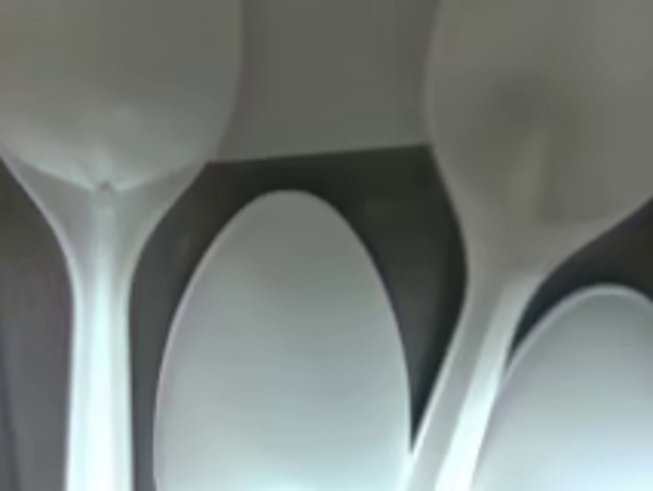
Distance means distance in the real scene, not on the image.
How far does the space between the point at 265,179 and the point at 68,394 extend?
0.044 m

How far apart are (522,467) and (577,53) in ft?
0.199

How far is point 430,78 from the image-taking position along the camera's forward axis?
0.460ft

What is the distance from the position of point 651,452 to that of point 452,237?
1.75 inches

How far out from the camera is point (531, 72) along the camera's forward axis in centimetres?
14.0

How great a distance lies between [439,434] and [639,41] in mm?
62

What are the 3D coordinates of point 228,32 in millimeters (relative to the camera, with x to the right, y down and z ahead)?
(-14, -29, 140)

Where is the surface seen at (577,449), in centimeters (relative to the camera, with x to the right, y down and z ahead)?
(3.8, 3.1, 14.8)

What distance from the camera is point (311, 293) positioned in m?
0.144

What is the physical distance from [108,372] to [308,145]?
0.044 m

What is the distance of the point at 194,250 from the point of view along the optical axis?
0.145 m

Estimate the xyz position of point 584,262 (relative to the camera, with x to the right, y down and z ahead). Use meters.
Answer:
(0.038, 0.003, 0.146)

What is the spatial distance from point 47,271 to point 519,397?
72 mm

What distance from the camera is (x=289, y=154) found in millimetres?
142

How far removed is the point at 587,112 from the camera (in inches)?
5.56

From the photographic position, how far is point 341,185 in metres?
0.143

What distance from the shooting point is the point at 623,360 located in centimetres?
14.7

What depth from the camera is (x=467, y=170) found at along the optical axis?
142 millimetres
